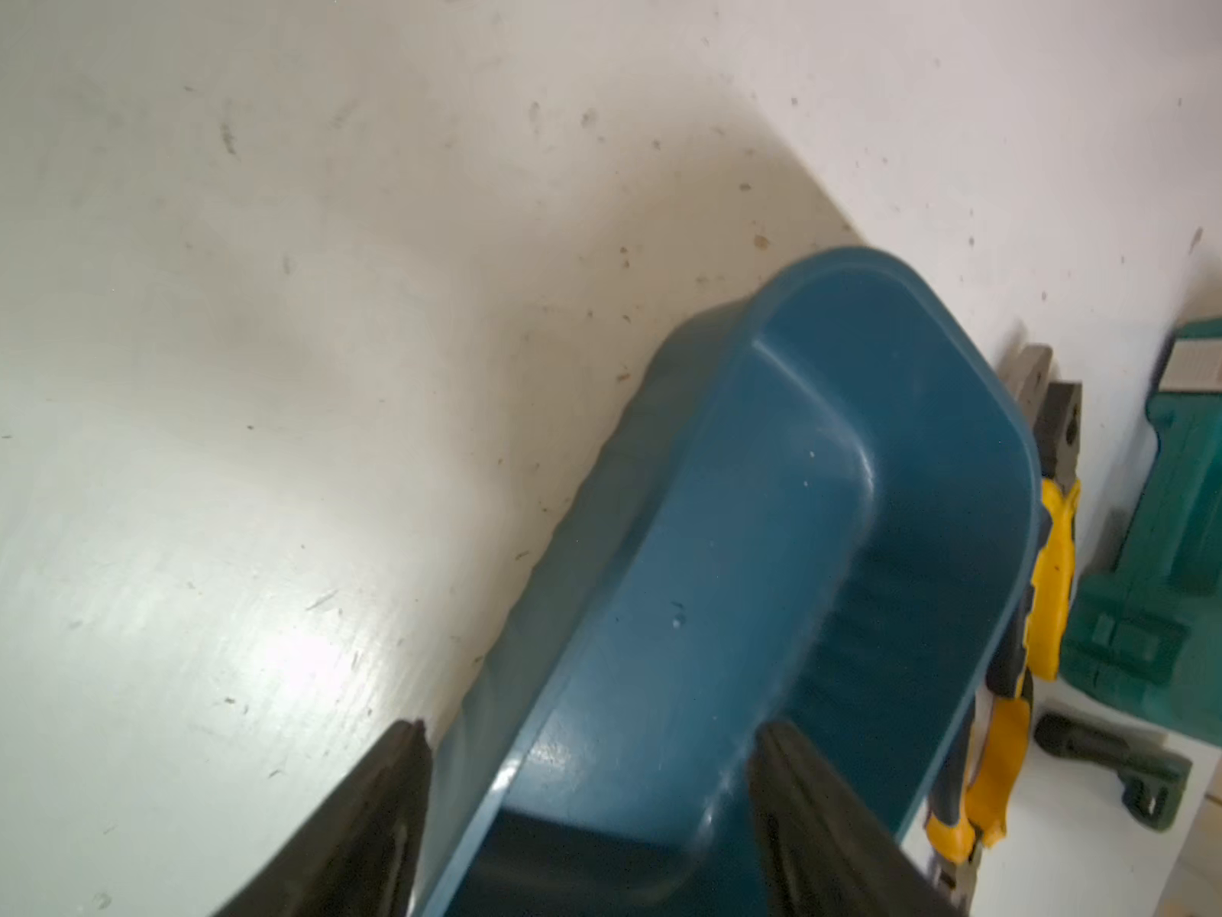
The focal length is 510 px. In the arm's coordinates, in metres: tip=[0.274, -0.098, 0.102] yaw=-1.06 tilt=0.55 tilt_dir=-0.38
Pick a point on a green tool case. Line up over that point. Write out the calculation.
Green tool case: pixel (1178, 635)
Going straight down, the gripper lands at: (546, 673)
Offset right in the image ≈ 0.390 m
Offset up in the image ≈ -0.075 m, after correcting for the viewing angle (in raw pixels, the point is above the landing spot)
Image right, in the arm's axes = (cos(yaw), sin(yaw)) = (cos(-1.06), sin(-1.06)) = (0.489, -0.872)
Image up, in the arm's axes = (-sin(yaw), cos(yaw)) = (0.872, 0.489)
Move = offset right * image right + offset up * image up = 0.390 * (0.489, -0.872) + (-0.075) * (0.872, 0.489) = (0.125, -0.377) m
New position = tip + move = (0.274, -0.098) + (0.125, -0.377) = (0.399, -0.475) m
Distance to move = sqrt(0.125^2 + (-0.377)^2) = 0.397 m
Lined up already (within 0.02 m)? 0.397 >= 0.02, so no
